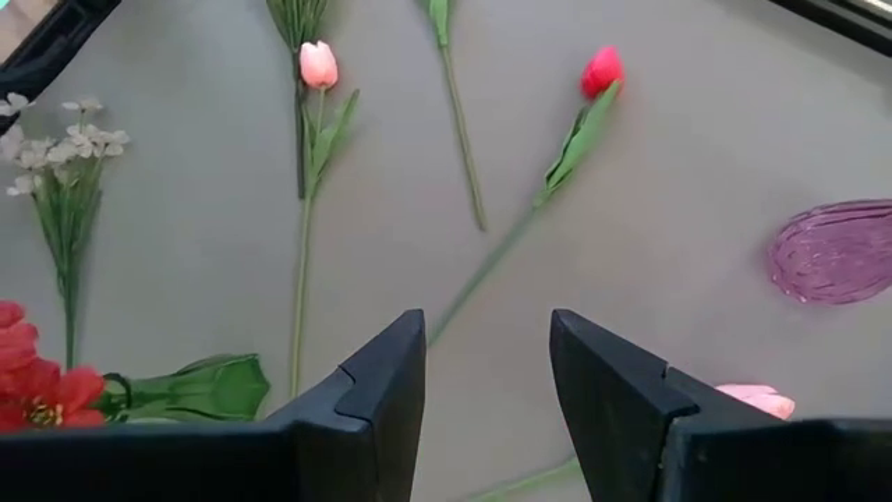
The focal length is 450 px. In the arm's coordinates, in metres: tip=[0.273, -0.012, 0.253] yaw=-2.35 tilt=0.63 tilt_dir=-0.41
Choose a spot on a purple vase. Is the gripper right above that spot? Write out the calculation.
Purple vase: pixel (834, 251)
Spot straight below the gripper: (551, 345)
Gap right in the picture ≈ 0.179 m
Gap up in the picture ≈ 0.056 m
Picture right, in the arm's axes = (cos(yaw), sin(yaw)) = (cos(-2.35), sin(-2.35)) = (-0.703, -0.711)
Picture up, in the arm's axes = (-sin(yaw), cos(yaw)) = (0.711, -0.703)
Move = gap right × picture right + gap up × picture up = 0.179 × (-0.703, -0.711) + 0.056 × (0.711, -0.703) = (-0.086, -0.167) m
Goal = tip + move = (0.273, -0.012) + (-0.086, -0.167) = (0.187, -0.179) m
Distance to move = √((-0.086)² + (-0.167)²) = 0.188 m
Lined up (within 0.02 m)? 0.188 ≥ 0.02, so no
